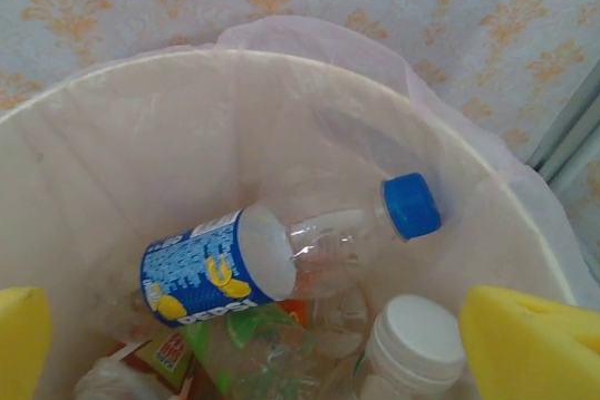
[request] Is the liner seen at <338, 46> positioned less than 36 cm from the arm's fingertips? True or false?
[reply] True.
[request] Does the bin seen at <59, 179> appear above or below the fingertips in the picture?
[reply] Above.
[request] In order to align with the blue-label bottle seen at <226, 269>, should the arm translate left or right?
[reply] left
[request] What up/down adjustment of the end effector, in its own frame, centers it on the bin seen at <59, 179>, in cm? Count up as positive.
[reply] -5.3
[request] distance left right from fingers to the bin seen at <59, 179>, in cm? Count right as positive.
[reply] -10.9
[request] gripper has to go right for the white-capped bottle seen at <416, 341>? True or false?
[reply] True.
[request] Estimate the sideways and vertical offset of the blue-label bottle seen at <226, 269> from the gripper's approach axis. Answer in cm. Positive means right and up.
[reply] (-1.5, -9.2)
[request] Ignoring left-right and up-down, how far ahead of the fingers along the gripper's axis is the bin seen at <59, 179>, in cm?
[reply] 14.1
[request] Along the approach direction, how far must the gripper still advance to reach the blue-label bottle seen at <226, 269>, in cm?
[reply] 11.3
